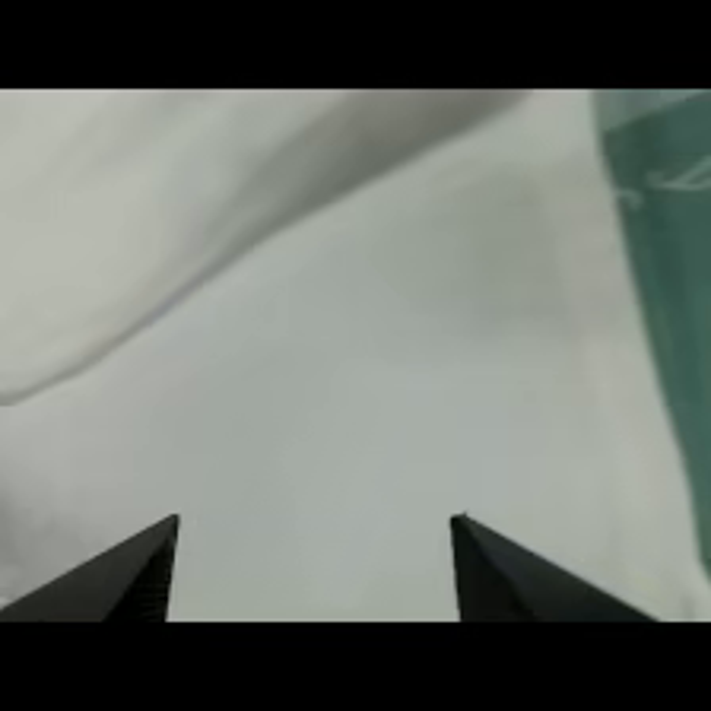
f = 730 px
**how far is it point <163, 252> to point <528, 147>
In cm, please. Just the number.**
19.1

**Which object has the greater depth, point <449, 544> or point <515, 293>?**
point <449, 544>

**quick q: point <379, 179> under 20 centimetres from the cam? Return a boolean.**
false

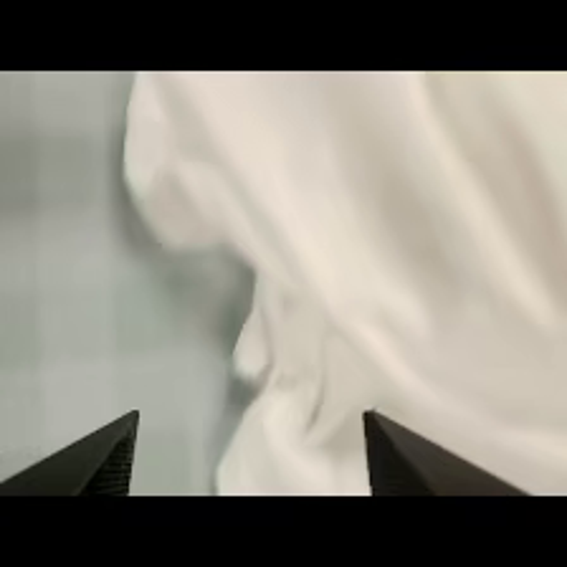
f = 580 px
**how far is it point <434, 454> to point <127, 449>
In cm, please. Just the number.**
9.1

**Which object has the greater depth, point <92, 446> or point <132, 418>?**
point <132, 418>

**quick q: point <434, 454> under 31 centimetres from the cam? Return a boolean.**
true

